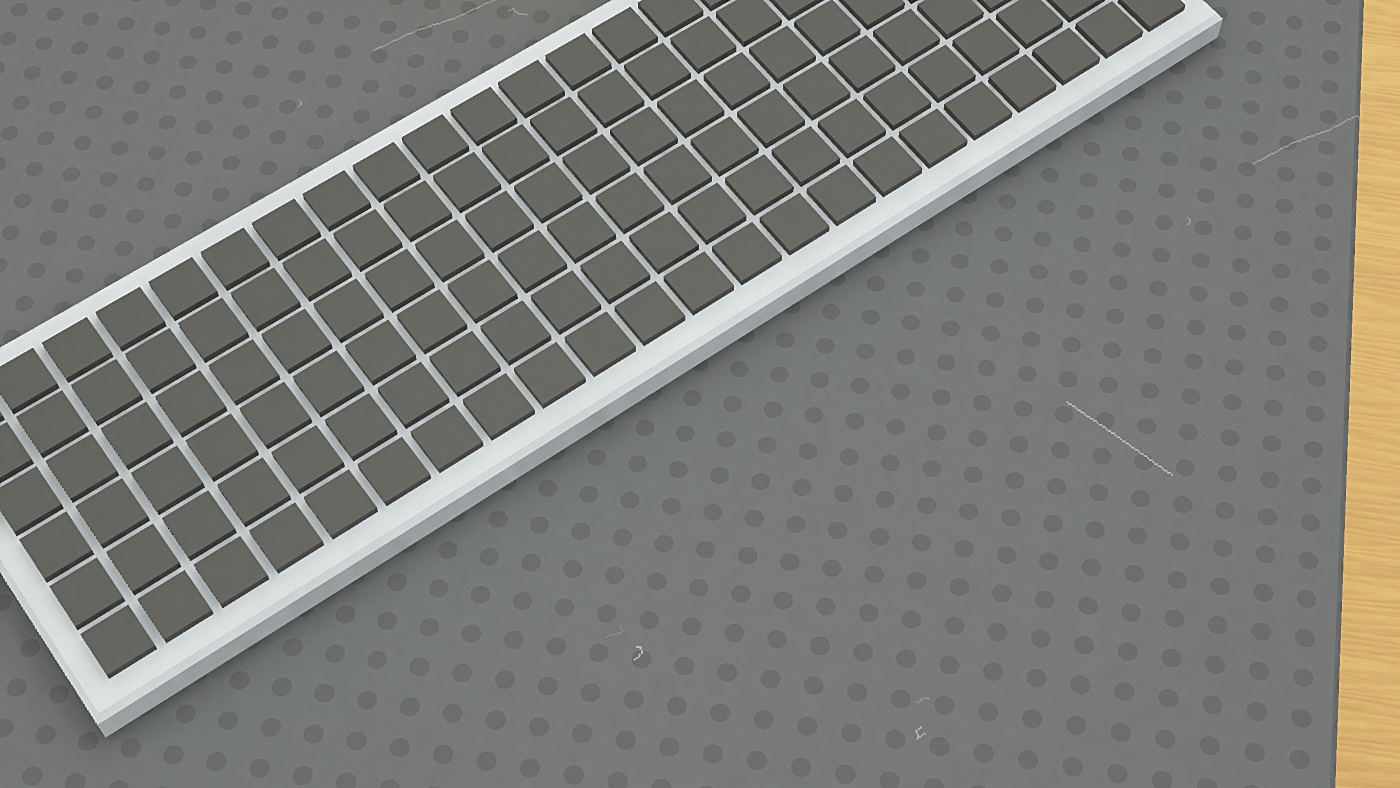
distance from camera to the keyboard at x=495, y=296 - 29.3 inches
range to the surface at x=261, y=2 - 32.5 inches
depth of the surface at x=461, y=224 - 30.0 inches
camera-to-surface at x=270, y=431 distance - 28.4 inches
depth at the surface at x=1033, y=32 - 31.3 inches
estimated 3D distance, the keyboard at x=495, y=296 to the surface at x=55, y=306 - 5.7 inches
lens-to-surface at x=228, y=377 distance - 28.7 inches
